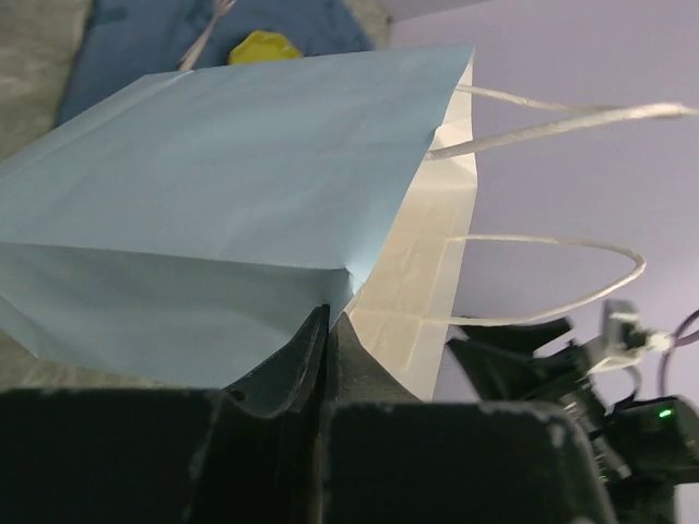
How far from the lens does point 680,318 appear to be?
66.4 cm

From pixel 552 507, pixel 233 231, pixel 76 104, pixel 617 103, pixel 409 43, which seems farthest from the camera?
pixel 409 43

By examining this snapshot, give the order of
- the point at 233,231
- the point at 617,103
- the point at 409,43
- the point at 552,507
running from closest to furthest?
the point at 552,507, the point at 233,231, the point at 617,103, the point at 409,43

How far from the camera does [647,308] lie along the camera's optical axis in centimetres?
68.5

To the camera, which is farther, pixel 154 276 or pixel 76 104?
pixel 76 104

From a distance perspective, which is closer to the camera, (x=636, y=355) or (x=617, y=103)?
(x=636, y=355)

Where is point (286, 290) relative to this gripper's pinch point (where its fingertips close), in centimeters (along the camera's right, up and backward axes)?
(-1.5, 0.9, 0.5)

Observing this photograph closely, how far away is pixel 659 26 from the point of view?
68.7 centimetres

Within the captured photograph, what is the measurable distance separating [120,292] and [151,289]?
21 millimetres

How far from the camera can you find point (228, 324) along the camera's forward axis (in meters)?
0.171

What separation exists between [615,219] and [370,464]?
2.689 feet

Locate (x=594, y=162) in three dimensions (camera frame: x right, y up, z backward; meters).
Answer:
(0.424, 0.177, -0.729)

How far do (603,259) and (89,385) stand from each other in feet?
2.507

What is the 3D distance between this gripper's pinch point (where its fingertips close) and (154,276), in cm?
7.4

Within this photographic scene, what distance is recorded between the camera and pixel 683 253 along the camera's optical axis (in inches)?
26.11

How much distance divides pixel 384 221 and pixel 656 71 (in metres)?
0.788

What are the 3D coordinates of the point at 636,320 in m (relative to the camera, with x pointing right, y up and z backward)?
(0.269, -0.052, -0.395)

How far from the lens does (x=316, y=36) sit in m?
0.685

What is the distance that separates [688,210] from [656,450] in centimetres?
46.1

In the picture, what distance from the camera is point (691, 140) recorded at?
66.0 centimetres

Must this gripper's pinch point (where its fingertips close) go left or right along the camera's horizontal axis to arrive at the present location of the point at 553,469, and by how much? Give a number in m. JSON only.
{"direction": "right", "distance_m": 0.020}

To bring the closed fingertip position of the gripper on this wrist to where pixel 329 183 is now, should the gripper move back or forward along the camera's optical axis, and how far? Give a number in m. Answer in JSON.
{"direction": "forward", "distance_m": 0.020}

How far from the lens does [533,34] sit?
785 mm

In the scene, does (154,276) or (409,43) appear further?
(409,43)

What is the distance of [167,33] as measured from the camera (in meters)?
0.456

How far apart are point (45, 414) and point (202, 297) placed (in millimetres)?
137

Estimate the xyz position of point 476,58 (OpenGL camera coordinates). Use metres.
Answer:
(0.254, 0.408, -0.838)
